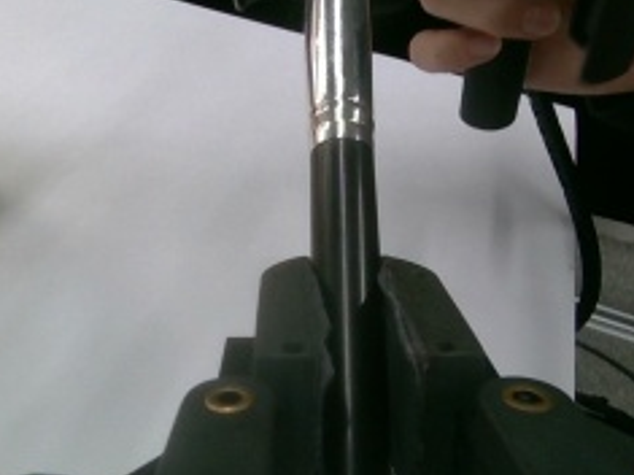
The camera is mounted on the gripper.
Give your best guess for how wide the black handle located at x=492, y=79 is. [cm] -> roughly 2.5 centimetres
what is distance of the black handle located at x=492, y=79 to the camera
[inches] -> roughly 9.4 inches
